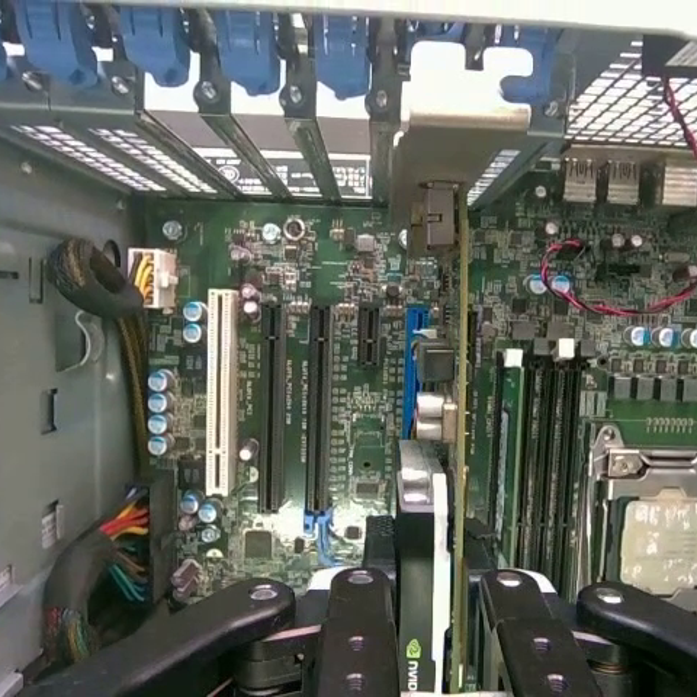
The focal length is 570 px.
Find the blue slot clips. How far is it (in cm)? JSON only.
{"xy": [247, 50], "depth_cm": 12.0}
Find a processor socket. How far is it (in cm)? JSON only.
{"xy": [668, 539], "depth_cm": 25.3}
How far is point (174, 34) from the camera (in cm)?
12.0
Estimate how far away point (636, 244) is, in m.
0.236
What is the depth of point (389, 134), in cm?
14.9
